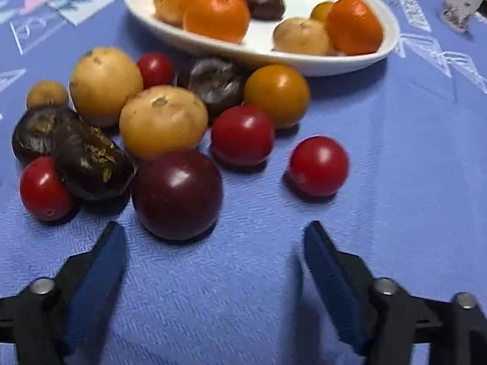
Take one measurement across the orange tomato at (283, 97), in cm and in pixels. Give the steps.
Physical span ≈ 3.7 cm
Edge pixels: (253, 73), (304, 114)
Apparent span = √((304 - 253)² + (114 - 73)²) = 65 px
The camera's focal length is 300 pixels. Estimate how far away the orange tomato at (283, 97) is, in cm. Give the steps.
Depth = focal length · physical span / apparent span = 300 · 3.7 / 65 = 17.1 cm
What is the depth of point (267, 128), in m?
0.146
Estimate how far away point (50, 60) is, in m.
0.224
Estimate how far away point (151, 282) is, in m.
0.120
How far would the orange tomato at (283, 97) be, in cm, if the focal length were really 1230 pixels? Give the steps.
Depth = focal length · physical span / apparent span = 1230 · 3.7 / 65 = 70.0 cm
